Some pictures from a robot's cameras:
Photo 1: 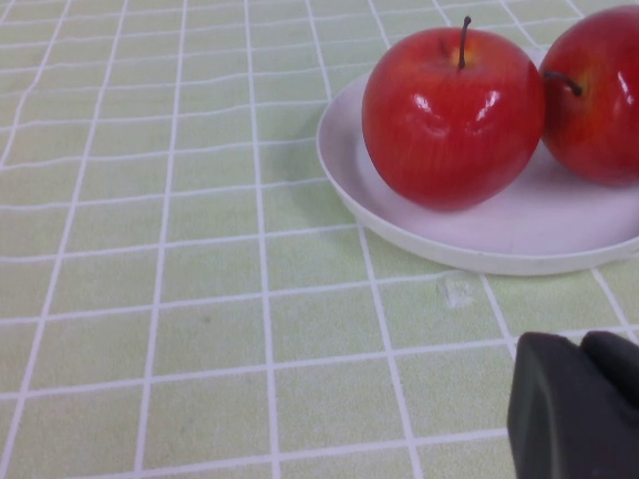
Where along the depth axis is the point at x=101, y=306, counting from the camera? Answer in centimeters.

Roughly 29.2 centimeters

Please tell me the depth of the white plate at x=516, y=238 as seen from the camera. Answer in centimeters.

Roughly 30.7 centimeters

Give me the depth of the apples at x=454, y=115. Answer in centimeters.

Roughly 27.7 centimeters

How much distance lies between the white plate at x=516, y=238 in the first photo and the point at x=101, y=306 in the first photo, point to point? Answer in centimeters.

Roughly 18.8 centimeters

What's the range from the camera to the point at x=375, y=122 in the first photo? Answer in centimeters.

Roughly 29.5 centimeters

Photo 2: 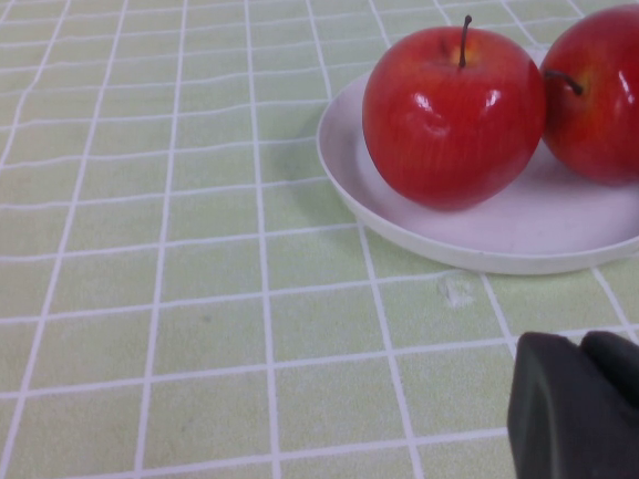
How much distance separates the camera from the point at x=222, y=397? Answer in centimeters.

Roughly 25.2 centimeters

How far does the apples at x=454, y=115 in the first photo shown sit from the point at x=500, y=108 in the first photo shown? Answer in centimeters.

Roughly 1.9 centimeters

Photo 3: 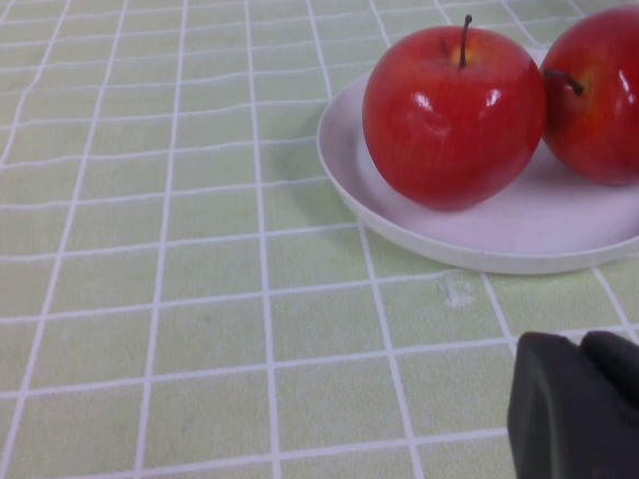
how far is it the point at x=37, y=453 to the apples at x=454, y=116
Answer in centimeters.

Roughly 20.5 centimeters

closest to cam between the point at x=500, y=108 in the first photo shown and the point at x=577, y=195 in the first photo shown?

The point at x=500, y=108 in the first photo shown

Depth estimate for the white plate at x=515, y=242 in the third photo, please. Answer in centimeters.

Roughly 30.4 centimeters

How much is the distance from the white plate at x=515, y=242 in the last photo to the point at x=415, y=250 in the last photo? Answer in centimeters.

Roughly 4.8 centimeters

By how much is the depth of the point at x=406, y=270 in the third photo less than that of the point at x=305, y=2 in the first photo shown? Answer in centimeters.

22.5 centimeters

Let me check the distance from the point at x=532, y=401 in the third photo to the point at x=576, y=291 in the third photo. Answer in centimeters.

Roughly 20.4 centimeters

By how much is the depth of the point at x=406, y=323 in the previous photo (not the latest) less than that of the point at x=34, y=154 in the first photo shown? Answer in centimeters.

11.1 centimeters

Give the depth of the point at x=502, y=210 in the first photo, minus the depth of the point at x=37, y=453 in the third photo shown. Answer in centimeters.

8.2 centimeters

